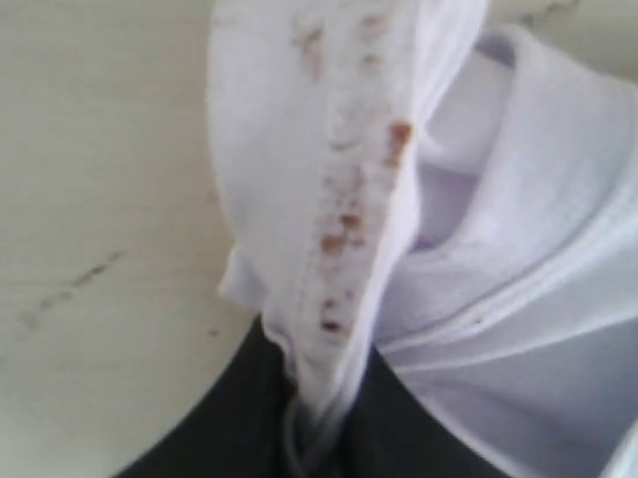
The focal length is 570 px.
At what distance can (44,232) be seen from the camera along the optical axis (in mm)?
121

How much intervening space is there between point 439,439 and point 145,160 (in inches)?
3.15

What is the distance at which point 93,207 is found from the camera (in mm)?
121

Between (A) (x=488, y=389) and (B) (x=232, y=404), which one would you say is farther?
(A) (x=488, y=389)

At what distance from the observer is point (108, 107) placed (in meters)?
0.113

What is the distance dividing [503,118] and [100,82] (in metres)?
0.083

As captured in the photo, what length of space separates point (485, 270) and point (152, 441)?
93 millimetres

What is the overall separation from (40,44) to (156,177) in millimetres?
34

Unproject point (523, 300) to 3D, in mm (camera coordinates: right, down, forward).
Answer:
(45, 13, 128)

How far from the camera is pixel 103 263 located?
0.415 feet

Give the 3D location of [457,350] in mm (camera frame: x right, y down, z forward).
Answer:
(31, 25, 132)

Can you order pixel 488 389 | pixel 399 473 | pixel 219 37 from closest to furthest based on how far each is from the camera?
1. pixel 399 473
2. pixel 219 37
3. pixel 488 389

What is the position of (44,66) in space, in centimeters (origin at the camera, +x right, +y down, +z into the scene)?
(-5.3, -3.4, 10.8)

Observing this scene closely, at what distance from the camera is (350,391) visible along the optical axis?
3.39 inches

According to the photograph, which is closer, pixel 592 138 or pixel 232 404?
pixel 232 404

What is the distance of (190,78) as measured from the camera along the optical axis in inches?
4.49

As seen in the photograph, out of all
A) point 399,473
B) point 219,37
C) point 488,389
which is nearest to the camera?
point 399,473

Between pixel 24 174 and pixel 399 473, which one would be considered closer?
pixel 399 473

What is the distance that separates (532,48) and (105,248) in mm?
102

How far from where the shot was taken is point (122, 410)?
142 millimetres

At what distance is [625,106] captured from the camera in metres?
0.123

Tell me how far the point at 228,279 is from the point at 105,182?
3.4cm

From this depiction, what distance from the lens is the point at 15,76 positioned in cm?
10.8
